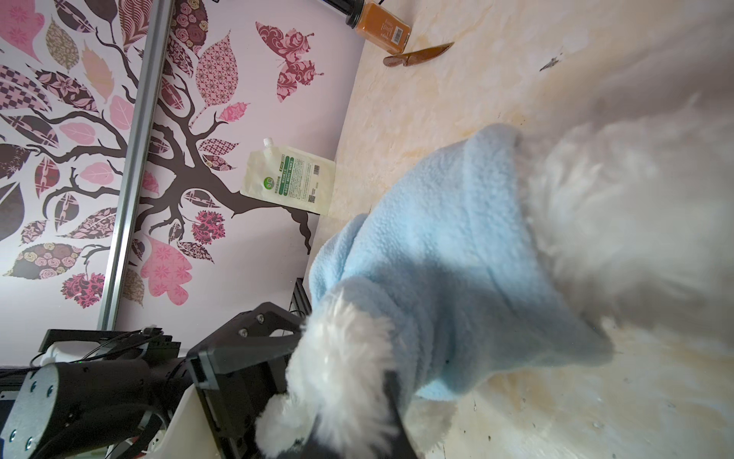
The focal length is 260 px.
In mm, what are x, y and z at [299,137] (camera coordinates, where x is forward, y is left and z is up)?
(720, 159, 209)

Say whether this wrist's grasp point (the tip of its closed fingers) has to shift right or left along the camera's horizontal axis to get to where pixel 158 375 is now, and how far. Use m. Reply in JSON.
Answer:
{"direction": "left", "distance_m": 0.172}

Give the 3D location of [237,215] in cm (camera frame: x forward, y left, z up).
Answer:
(69.8, 32.1, 0.5)

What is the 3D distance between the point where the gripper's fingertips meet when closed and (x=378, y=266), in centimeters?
3.6

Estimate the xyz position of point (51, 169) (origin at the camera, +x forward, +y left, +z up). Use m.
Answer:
(0.546, 0.648, 0.095)

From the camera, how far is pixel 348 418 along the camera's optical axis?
0.063m

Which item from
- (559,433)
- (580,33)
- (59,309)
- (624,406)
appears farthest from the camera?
(59,309)

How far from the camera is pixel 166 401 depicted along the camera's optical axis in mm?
218

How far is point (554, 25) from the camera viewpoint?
21.4 cm

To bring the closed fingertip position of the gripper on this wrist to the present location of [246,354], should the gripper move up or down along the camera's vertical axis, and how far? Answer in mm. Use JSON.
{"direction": "down", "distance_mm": 40}

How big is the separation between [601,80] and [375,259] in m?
0.201

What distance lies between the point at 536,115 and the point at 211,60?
69.9cm

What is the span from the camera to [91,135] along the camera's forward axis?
0.561 metres

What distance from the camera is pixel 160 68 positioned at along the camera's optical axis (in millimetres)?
573

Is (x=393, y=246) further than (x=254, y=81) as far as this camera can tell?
No

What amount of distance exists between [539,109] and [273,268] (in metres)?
0.710

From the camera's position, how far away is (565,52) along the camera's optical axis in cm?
20.1

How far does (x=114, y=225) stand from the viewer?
600mm

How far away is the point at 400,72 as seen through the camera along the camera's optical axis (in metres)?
0.452

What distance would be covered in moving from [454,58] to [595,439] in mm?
354

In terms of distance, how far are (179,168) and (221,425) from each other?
616 millimetres

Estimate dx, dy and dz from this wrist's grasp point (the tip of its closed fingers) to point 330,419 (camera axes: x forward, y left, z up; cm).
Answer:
(-3.1, 0.5, 0.4)

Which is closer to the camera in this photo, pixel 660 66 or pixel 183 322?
pixel 660 66

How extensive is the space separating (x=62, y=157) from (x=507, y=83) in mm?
830

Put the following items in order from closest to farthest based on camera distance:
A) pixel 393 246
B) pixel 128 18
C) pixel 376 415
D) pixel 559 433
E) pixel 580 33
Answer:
1. pixel 376 415
2. pixel 393 246
3. pixel 559 433
4. pixel 580 33
5. pixel 128 18

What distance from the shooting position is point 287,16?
66.4 centimetres

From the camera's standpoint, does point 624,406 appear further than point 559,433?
No
